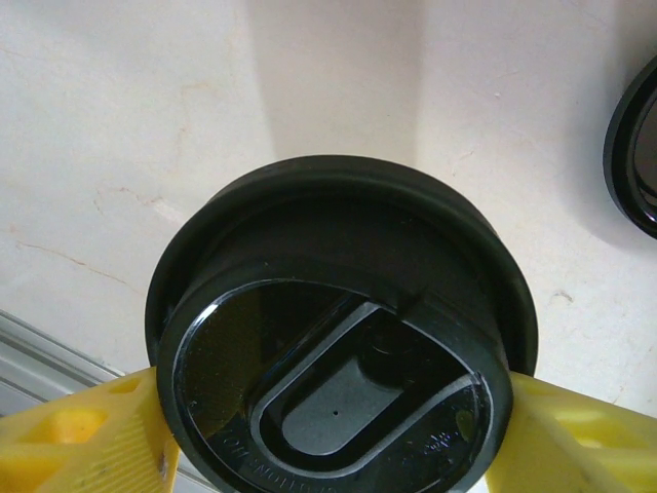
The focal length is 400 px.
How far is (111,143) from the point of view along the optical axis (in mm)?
186

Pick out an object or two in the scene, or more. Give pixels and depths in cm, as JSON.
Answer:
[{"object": "black lid", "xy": [339, 339], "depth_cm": 8.1}]

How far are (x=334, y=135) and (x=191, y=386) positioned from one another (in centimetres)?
12.5

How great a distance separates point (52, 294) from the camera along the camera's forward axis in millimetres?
218

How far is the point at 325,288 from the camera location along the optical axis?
0.076m

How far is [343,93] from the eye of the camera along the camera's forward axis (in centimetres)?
17.0

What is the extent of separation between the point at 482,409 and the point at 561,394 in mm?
15

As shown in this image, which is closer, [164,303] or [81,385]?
[164,303]

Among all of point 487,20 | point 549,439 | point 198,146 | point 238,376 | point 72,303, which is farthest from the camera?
point 72,303

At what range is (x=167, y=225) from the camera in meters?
0.197

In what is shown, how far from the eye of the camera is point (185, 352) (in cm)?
7.9

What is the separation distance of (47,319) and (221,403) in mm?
192

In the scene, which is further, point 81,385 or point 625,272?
point 81,385

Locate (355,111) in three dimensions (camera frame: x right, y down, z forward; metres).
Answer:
(0.012, -0.058, 0.172)

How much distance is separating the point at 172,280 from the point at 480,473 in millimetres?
79

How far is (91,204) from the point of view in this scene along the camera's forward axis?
0.648 feet

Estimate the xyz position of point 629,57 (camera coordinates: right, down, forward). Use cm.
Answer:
(11.8, -7.4, 15.5)

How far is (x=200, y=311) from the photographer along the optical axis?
0.076 m
